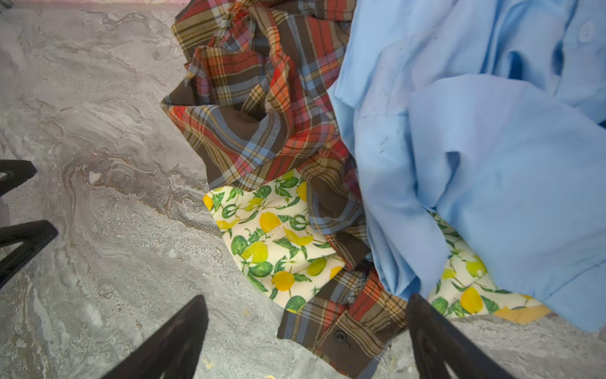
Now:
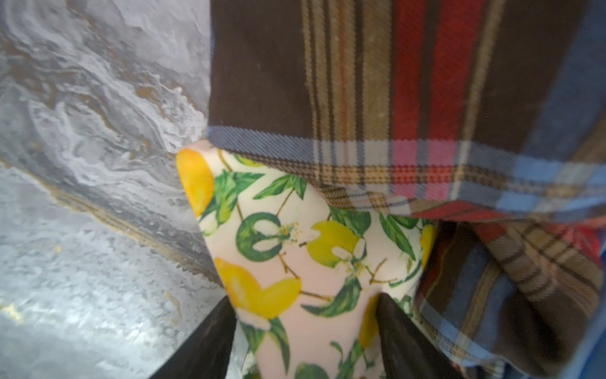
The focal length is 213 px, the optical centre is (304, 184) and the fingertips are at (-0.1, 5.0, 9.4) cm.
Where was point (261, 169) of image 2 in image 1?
[223, 189]
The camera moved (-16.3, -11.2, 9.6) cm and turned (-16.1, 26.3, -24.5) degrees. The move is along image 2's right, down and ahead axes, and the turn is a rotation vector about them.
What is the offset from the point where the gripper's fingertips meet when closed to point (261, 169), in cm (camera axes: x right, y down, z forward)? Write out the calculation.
In image 1: (223, 189)
Lens distortion: small
Corrected for the turn = (223, 189) rotated by (16.1, -26.3, 24.5) degrees = (90, 40)
Parallax in x = 90 − 261 = -171 px
Pixels from centre = 90 − 304 = -214 px
Depth = (focal length × move right − pixels from centre × move ahead) / parallax = (213 × (-16.3) − (-214) × 9.6) / (-171) = (-3471.9 − (-2054.4)) / (-171) = -1417.5 / (-171) = 8.3 cm
Right of the camera = (x − centre x) × depth / focal length = (261 − 304) × 8.3 / 213 = -1.7 cm
Down from the camera = (y − centre y) × depth / focal length = (169 − 184) × 8.3 / 213 = -0.6 cm
From the fingertips = (right, down, depth) − fingertips = (-1.7, -0.6, 8.3) − (-0.1, 5.0, 9.4) = (-1.6, -5.6, -1.1) cm
Is that point where the fingertips would close? no
